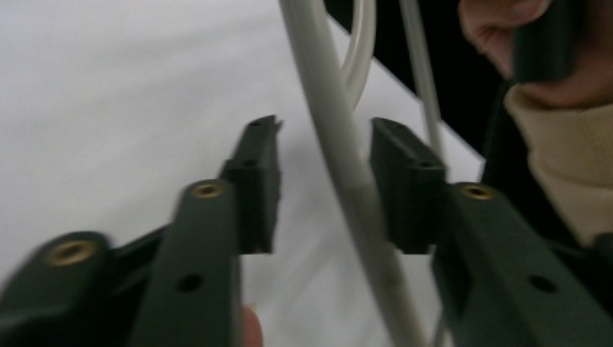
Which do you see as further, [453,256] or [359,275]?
[359,275]

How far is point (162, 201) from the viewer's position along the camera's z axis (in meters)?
0.179

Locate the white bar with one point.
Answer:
(340, 145)

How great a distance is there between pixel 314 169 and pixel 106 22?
189 millimetres

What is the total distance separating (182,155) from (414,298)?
0.200 m

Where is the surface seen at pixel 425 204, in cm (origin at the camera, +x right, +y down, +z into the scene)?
(3.3, 0.8, 8.6)

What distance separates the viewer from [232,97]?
0.825ft

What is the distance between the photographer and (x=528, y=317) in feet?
0.151

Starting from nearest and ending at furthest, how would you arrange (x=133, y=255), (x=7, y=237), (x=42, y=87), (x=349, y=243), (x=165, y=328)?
(x=165, y=328) → (x=133, y=255) → (x=7, y=237) → (x=42, y=87) → (x=349, y=243)

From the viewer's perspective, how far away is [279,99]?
0.917ft

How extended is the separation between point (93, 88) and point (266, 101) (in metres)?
0.124

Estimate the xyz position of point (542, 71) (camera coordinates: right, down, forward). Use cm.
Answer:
(10.8, -4.7, 14.2)

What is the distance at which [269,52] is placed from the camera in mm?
311

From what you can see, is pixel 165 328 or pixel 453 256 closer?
pixel 165 328

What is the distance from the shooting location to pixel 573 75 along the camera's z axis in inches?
5.71

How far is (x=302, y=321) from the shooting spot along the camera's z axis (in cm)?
18.3

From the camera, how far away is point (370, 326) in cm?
20.5
